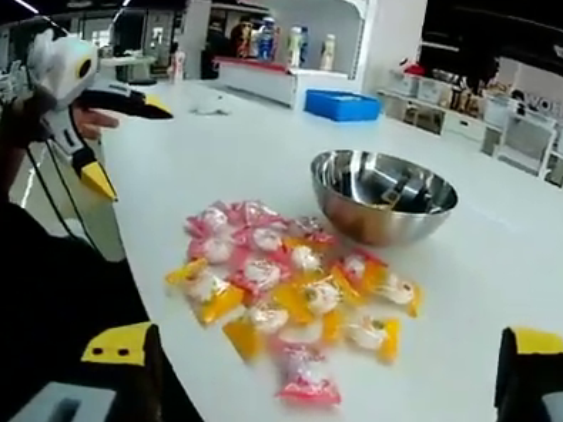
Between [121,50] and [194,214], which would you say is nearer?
[194,214]

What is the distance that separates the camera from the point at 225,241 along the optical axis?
34.5 centimetres

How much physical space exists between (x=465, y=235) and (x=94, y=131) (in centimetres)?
59.2

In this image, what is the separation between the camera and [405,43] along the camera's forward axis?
2.843 metres

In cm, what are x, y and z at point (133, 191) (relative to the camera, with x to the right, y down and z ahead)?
(-24.7, -2.7, 45.5)

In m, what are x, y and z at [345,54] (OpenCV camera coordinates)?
(0.282, -0.720, 1.229)

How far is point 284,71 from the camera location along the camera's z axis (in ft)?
3.595

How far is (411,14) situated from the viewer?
2.699 meters

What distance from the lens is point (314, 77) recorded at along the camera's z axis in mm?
1127

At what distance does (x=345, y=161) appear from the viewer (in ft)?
1.449

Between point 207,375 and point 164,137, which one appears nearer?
point 207,375

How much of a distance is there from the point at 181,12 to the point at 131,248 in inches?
309.95

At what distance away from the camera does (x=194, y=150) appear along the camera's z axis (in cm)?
64.6

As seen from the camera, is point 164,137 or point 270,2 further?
point 270,2

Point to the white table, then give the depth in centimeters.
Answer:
[550,257], 37.1 centimeters

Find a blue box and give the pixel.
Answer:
[344, 106]

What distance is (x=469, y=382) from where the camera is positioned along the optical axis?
20.1cm

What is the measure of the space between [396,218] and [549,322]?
0.259 metres

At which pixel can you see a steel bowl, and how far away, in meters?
(382, 194), 0.422 meters

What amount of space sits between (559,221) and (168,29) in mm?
7888
